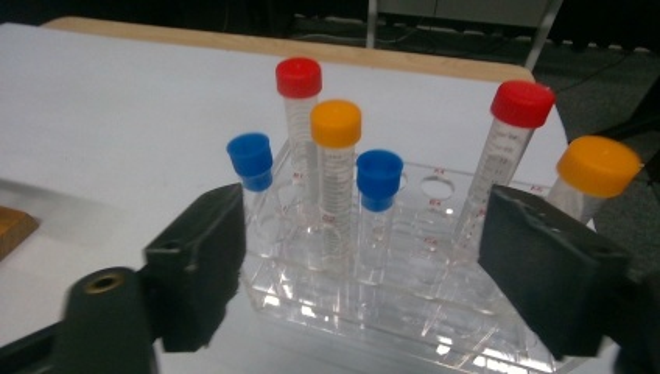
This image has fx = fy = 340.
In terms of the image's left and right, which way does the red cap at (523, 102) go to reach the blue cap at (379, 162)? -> Left
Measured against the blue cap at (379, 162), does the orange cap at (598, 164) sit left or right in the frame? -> Right
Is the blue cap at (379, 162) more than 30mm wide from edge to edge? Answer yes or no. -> No
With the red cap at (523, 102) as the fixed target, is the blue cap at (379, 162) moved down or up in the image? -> Up
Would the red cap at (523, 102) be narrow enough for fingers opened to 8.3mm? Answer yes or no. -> No
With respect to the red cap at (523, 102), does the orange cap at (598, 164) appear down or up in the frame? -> Down
